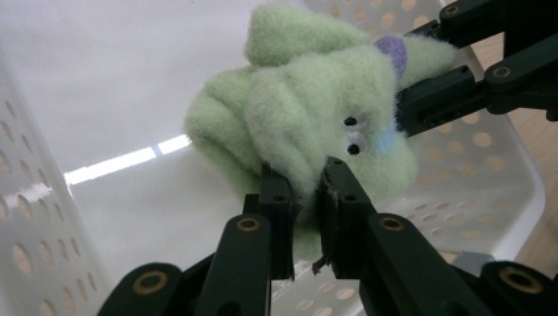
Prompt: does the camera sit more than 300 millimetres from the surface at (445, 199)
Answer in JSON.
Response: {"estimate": false}

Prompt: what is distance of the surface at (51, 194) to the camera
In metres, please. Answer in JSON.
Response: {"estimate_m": 0.120}

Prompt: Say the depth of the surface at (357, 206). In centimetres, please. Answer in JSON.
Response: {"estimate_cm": 7.2}

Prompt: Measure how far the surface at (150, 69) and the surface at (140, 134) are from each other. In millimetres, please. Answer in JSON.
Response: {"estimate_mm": 40}

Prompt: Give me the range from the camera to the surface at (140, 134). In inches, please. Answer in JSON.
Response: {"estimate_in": 6.0}

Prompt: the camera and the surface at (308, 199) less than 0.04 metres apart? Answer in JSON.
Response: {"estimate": false}

